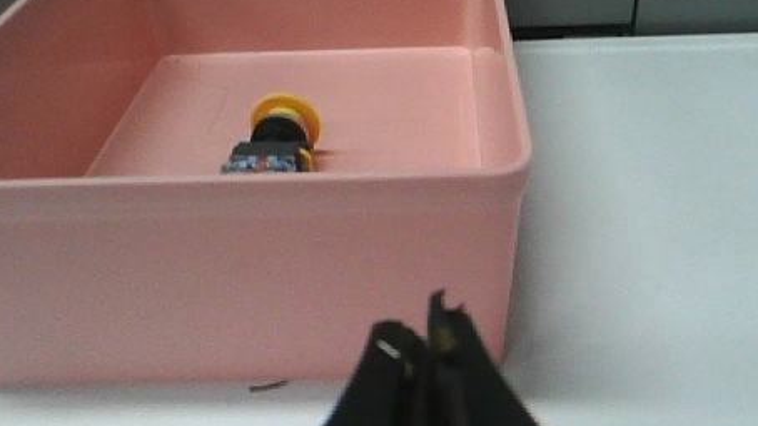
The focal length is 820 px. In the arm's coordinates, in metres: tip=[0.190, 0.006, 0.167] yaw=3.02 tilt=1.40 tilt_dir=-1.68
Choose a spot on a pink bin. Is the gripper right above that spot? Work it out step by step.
Pink bin: at (70, 241)
Where the gripper would land: below the picture
Error right in the picture ≈ -0.126 m
Error up in the picture ≈ 0.147 m
Picture right, in the arm's axes = (cos(yaw), sin(yaw)) = (cos(3.02), sin(3.02)) = (-0.993, 0.121)
Picture up, in the arm's axes = (-sin(yaw), cos(yaw)) = (-0.121, -0.993)
Move = error right × picture right + error up × picture up = -0.126 × (-0.993, 0.121) + 0.147 × (-0.121, -0.993) = (0.107, -0.161) m
Target = tip + move = (0.190, 0.006) + (0.107, -0.161) = (0.297, -0.155) m
Length of the move = √(0.107² + (-0.161)²) = 0.193 m
Lined up (within 0.02 m)? 0.193 ≥ 0.02, so no
